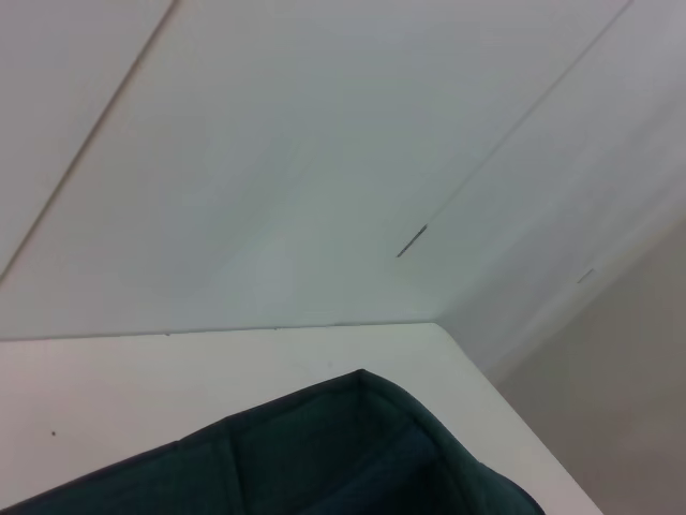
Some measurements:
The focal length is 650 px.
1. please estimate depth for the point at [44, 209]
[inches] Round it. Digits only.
13
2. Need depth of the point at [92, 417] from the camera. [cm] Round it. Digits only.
39
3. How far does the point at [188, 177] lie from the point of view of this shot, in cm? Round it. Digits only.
38
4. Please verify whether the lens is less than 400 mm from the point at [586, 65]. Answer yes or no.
no
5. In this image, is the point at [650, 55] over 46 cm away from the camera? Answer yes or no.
yes
